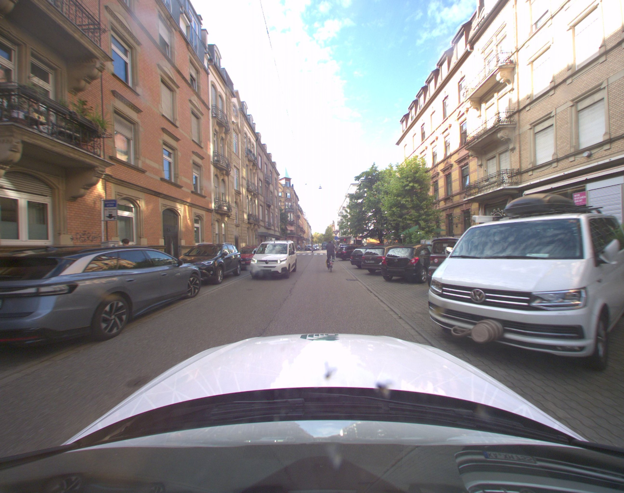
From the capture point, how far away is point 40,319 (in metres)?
3.02

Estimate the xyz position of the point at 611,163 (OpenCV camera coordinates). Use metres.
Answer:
(12.02, -3.27, 9.50)

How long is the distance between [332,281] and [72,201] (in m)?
9.32

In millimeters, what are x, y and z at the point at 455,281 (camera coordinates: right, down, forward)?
(2051, 528, 3446)

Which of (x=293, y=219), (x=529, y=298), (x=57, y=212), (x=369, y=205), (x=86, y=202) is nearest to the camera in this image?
(x=529, y=298)

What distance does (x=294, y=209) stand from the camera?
227 ft

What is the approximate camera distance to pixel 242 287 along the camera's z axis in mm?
8479

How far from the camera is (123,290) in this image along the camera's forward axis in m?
4.22

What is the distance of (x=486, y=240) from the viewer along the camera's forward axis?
4884 mm

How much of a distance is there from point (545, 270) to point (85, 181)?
442 inches

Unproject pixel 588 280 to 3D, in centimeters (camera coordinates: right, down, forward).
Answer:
(334, 43, 286)

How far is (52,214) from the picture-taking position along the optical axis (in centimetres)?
711

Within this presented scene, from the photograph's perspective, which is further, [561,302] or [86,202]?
[86,202]

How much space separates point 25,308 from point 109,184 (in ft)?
25.7

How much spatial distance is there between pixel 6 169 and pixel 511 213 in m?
11.2

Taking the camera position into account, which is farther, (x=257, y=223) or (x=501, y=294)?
(x=257, y=223)

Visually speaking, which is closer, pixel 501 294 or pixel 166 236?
pixel 501 294

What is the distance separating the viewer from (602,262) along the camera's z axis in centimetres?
330

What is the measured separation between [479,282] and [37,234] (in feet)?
37.0

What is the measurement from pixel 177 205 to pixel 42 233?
646cm

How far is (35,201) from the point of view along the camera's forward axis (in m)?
6.71

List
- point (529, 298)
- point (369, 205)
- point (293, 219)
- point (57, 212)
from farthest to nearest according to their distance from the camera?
point (293, 219) → point (369, 205) → point (57, 212) → point (529, 298)

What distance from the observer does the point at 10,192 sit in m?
6.14
